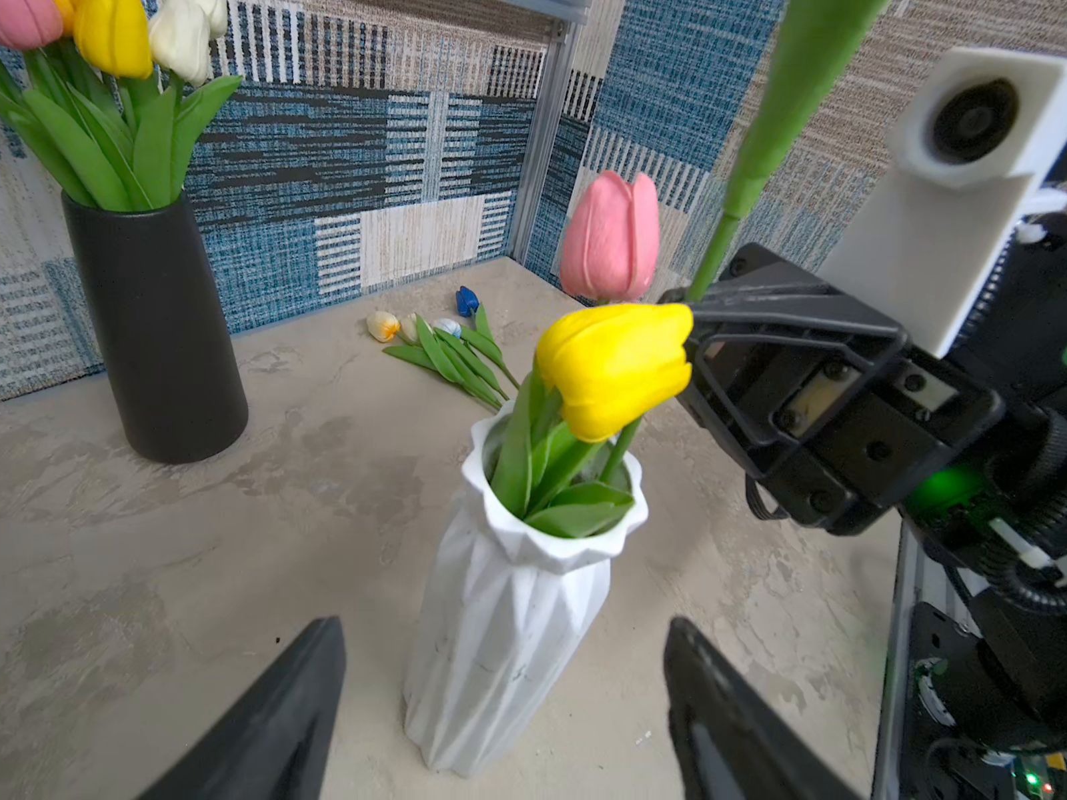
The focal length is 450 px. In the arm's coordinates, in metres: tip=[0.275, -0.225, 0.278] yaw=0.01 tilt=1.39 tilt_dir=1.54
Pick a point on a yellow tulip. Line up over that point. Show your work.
Yellow tulip: at (611, 367)
Spot straight below the gripper: below the image
Offset right in the image: about 0.025 m
Offset up in the image: about 0.051 m
Image right, in the arm's axes = (cos(yaw), sin(yaw)) = (cos(0.01), sin(0.01)) = (1.000, 0.010)
Image up, in the arm's axes = (-sin(yaw), cos(yaw)) = (-0.010, 1.000)
Move = offset right * image right + offset up * image up = 0.025 * (1.000, 0.010) + 0.051 * (-0.010, 1.000) = (0.024, 0.051) m
New position = tip + move = (0.275, -0.225) + (0.024, 0.051) = (0.299, -0.174) m
Distance to move = sqrt(0.024^2 + 0.051^2) = 0.056 m
Lined up before moving (within 0.02 m)? 0.056 >= 0.02, so no
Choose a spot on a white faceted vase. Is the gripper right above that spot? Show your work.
White faceted vase: at (508, 609)
Spot straight below the gripper: below the image
Offset right in the image: about 0.017 m
Offset up in the image: about 0.042 m
Image right, in the arm's axes = (cos(yaw), sin(yaw)) = (cos(0.01), sin(0.01)) = (1.000, 0.010)
Image up, in the arm's axes = (-sin(yaw), cos(yaw)) = (-0.010, 1.000)
Move = offset right * image right + offset up * image up = 0.017 * (1.000, 0.010) + 0.042 * (-0.010, 1.000) = (0.017, 0.042) m
New position = tip + move = (0.275, -0.225) + (0.017, 0.042) = (0.292, -0.183) m
Distance to move = sqrt(0.017^2 + 0.042^2) = 0.045 m
Lined up (within 0.02 m)? 0.045 >= 0.02, so no
